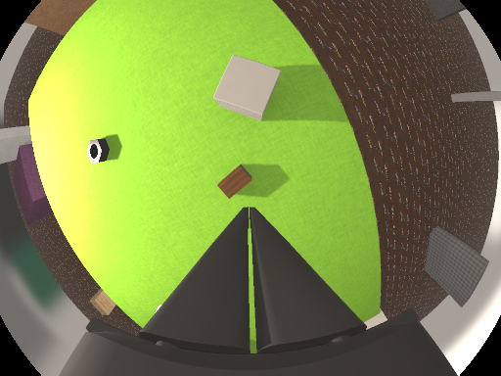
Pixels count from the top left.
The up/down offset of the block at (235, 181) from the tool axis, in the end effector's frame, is 0.5 inches up.
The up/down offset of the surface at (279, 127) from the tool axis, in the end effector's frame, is 3.1 inches up.
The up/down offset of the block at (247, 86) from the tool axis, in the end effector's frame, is 4.5 inches up.
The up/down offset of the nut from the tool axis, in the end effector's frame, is 2.5 inches up.
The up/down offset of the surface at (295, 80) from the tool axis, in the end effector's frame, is 5.7 inches up.
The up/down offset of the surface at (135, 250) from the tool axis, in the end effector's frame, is 4.9 inches down.
